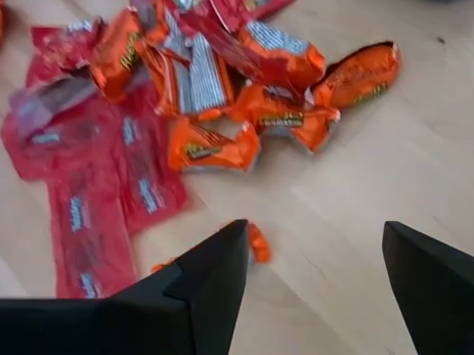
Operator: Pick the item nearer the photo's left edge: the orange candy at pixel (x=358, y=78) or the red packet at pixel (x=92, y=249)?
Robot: the red packet
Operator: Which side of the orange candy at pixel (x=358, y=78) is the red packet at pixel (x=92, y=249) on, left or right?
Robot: left
